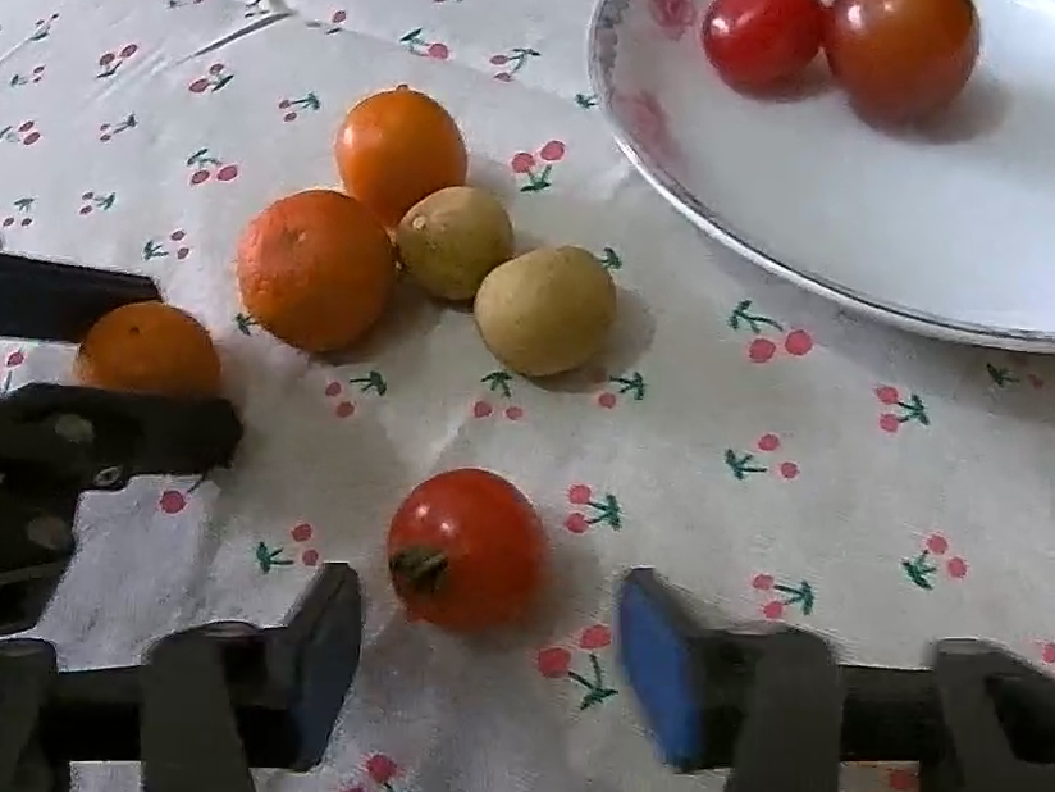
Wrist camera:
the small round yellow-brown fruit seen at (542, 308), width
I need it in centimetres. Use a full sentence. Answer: The small round yellow-brown fruit seen at (542, 308) is roughly 2.9 centimetres across.
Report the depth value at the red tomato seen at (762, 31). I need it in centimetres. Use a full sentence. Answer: Relative to the camera, the red tomato seen at (762, 31) sits at a depth of 23.1 centimetres.
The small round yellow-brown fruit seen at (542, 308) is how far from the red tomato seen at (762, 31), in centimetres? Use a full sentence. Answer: The red tomato seen at (762, 31) and the small round yellow-brown fruit seen at (542, 308) sit about 10.3 centimetres from each other.
